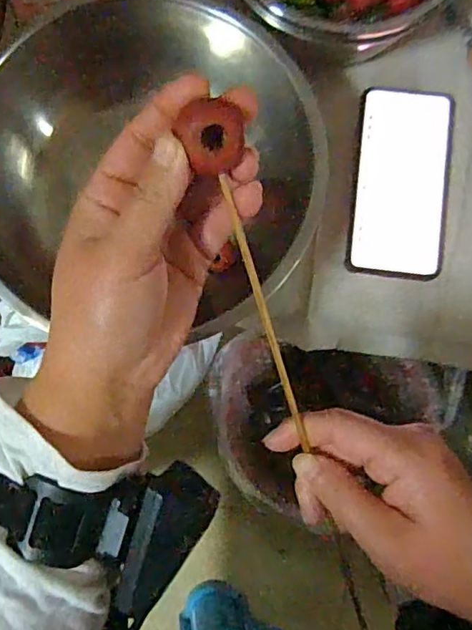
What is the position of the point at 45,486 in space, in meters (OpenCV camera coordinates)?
(-0.084, 0.075, 0.228)

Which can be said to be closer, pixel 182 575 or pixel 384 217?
pixel 384 217

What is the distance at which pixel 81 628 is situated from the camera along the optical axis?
0.249 m

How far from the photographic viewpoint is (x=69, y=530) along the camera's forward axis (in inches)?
9.15

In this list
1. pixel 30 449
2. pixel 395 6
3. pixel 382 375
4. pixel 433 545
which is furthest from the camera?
pixel 382 375

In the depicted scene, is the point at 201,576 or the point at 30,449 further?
the point at 201,576

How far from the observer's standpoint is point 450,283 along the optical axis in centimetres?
48.5

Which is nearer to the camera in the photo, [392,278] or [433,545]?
[433,545]

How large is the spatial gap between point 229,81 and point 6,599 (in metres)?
0.365

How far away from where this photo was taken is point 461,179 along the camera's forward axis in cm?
48.8

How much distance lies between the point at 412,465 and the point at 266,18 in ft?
1.089

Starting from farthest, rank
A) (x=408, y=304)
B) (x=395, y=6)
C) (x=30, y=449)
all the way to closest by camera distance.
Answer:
1. (x=408, y=304)
2. (x=395, y=6)
3. (x=30, y=449)

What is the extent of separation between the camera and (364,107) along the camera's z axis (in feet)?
1.584

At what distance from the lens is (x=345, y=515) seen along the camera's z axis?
0.270 metres

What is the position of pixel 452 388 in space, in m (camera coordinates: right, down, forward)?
(0.228, 0.078, 0.615)

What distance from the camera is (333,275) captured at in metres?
0.472

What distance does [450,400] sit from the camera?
617 mm

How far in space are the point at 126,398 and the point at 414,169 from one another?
13.38 inches

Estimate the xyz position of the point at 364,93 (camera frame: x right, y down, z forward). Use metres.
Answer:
(0.109, -0.192, 0.482)

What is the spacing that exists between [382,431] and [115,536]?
13.5cm

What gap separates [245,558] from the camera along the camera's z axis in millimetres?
727

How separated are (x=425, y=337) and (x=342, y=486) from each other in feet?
0.832

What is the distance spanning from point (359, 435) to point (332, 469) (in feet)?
0.074
